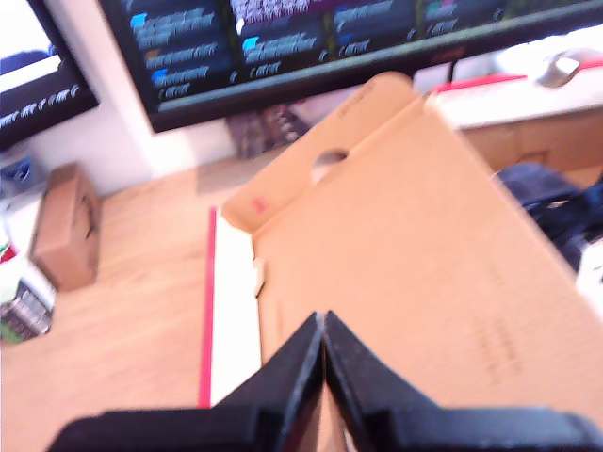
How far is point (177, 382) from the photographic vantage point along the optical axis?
319 millimetres

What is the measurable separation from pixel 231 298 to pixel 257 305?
24 mm

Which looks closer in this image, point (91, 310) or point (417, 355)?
point (417, 355)

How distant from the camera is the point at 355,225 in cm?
31.4

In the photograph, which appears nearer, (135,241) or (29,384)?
(29,384)

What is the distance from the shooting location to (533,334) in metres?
0.19

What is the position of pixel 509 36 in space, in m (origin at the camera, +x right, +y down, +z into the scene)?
(0.182, -0.184, 0.395)

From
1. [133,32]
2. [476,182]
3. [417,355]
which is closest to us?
[417,355]

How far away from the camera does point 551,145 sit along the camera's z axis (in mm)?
398

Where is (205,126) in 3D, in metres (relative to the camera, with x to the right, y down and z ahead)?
(-0.128, -0.131, 0.513)

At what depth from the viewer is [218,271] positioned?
0.34 meters

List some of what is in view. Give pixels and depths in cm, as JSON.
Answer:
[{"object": "small brown cardboard box", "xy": [68, 226], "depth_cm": 39.8}, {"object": "red shoebox", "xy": [415, 274], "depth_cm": 25.1}, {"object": "dark monitors", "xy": [311, 47], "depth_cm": 37.3}]

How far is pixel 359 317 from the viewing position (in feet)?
0.86

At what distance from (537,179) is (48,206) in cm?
45.4

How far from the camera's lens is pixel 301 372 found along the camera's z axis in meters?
0.09

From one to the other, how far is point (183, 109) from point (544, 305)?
32.5 cm

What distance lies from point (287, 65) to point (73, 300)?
0.29 meters

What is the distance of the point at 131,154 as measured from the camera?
1.660 feet
